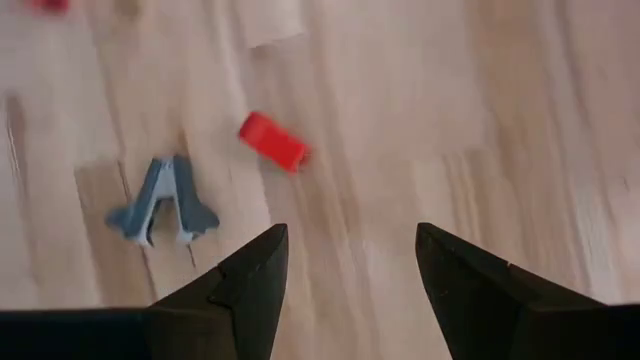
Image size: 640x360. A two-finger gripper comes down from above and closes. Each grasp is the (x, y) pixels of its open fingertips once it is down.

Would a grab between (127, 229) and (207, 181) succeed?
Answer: Yes

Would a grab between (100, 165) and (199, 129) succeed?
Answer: No

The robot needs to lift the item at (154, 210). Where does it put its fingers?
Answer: [[140, 171], [207, 249]]

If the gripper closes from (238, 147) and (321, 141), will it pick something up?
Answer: Yes

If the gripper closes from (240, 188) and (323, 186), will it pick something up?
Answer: No

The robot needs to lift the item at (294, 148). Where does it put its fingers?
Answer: [[259, 171], [299, 115]]

